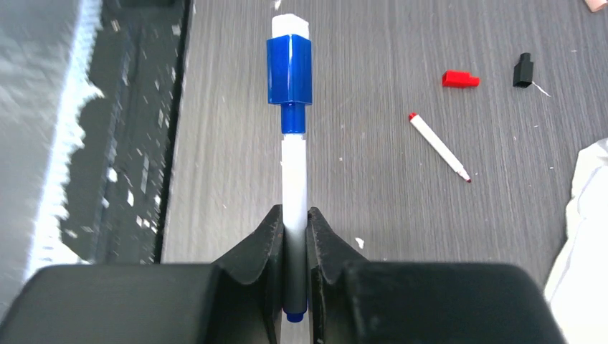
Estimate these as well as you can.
**The spot at 209,46 vs the spot at 581,269: is the first one farther from the camera?
A) No
B) Yes**
B

**How far from the camera would you say the spot at 538,217 is?
A) 16.5 cm
B) 9.6 cm
C) 28.4 cm
D) 48.9 cm**
C

**what is distance of the spot at 455,284 to the camera
A) 3.2 cm
B) 1.8 cm
C) 1.0 cm**
A

**Does the spot at 497,106 sit beyond the 50 cm mark from the camera?
A) No
B) Yes**
A

**Depth estimate for the spot at 402,227, please.
A) 59.6 cm
B) 29.2 cm
C) 41.7 cm**
B

**i need the depth for the spot at 25,261
A) 7.5 cm
B) 3.7 cm
C) 15.2 cm
D) 30.8 cm**
D

